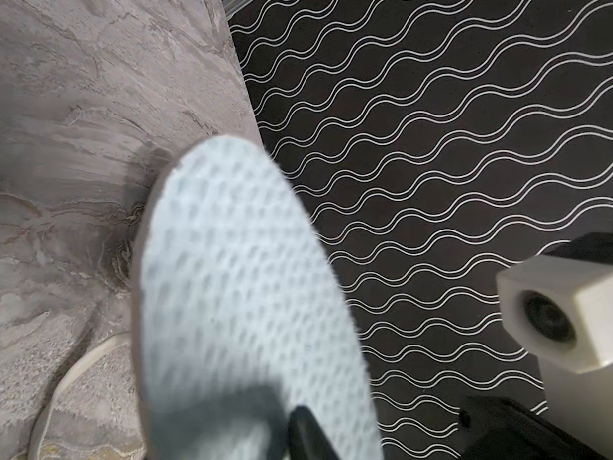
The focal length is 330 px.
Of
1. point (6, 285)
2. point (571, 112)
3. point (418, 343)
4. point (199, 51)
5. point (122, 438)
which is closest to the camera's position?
point (6, 285)

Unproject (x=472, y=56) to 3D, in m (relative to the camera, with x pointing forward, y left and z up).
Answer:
(0.492, -0.210, 0.212)

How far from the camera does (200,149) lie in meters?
0.082

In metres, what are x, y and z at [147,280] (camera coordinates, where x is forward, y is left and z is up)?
(0.063, 0.032, -0.009)

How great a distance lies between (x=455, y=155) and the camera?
0.516 m

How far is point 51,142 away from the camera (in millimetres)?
208

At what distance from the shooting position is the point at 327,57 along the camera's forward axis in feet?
1.788

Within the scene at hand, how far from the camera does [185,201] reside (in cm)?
7.4

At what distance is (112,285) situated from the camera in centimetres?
23.1

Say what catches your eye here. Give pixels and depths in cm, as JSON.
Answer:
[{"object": "dotted insole", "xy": [239, 289], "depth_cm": 8.6}]

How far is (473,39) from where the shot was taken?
489mm

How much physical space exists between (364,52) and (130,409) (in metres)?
0.524

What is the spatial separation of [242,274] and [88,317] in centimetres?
18.6

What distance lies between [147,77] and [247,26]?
1.041 ft

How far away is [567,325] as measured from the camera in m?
0.148

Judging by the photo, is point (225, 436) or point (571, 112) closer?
point (225, 436)

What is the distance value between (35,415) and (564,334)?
262 mm

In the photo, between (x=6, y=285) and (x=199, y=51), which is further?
(x=199, y=51)
